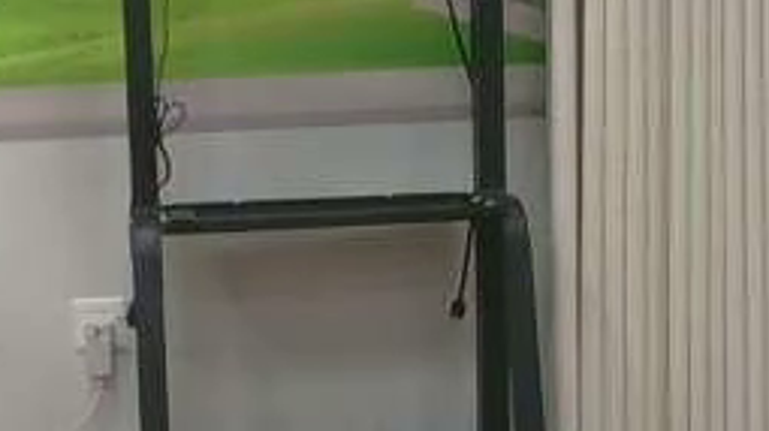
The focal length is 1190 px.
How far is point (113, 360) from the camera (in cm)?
189.8
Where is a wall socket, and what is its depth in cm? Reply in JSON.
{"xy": [98, 314], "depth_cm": 190.3}
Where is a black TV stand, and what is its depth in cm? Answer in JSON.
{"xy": [505, 260], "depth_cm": 168.4}
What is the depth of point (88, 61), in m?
1.862
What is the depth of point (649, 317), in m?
1.786
